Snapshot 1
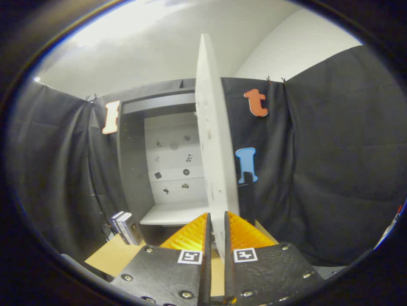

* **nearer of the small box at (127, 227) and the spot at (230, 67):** the small box at (127, 227)
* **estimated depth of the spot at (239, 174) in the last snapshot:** 99.4 centimetres
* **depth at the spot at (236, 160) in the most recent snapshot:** 99.6 centimetres
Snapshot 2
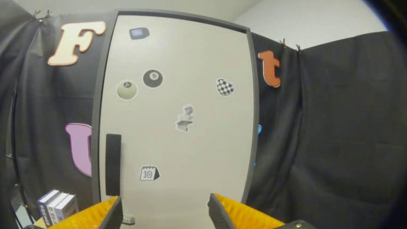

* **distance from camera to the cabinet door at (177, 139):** 34.9 centimetres
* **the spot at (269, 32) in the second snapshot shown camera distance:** 161.1 centimetres
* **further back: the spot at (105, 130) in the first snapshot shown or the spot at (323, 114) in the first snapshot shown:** the spot at (105, 130) in the first snapshot shown
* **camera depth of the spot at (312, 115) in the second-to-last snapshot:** 79.1 centimetres
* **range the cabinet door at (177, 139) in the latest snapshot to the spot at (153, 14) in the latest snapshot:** 35.9 centimetres
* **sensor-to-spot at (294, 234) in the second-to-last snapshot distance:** 89.7 centimetres
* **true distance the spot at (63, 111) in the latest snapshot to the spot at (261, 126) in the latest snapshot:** 107.0 centimetres
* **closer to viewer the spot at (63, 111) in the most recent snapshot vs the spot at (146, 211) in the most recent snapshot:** the spot at (146, 211) in the most recent snapshot
